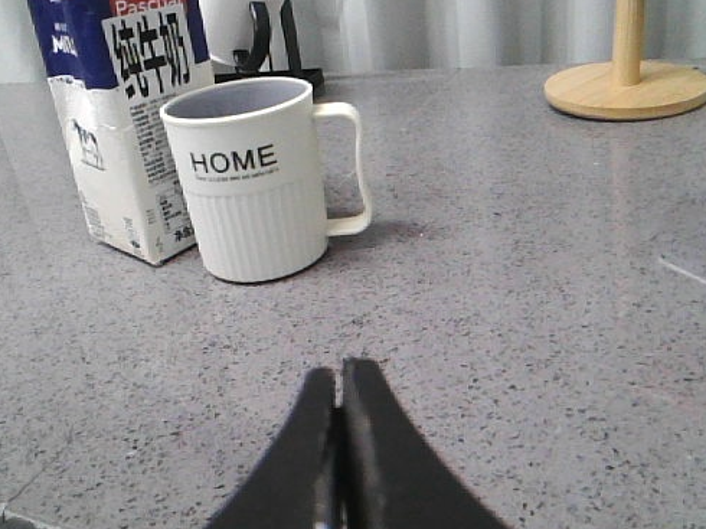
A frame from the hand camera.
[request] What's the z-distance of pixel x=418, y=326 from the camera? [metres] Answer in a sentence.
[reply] From the lens, pixel x=418, y=326 is about 0.338 m away.
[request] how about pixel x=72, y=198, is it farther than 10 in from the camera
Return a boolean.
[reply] true
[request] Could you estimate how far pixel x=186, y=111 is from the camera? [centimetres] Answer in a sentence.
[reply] From where the picture was taken, pixel x=186, y=111 is about 38.2 cm away.
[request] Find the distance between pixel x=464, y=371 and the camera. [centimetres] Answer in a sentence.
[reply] The camera is separated from pixel x=464, y=371 by 30.5 cm.
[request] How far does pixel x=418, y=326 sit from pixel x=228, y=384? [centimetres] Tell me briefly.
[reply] Straight-line distance, pixel x=228, y=384 to pixel x=418, y=326: 9.2 cm.
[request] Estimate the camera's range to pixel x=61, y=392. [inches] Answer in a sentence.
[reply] The estimated depth of pixel x=61, y=392 from the camera is 12.9 in.
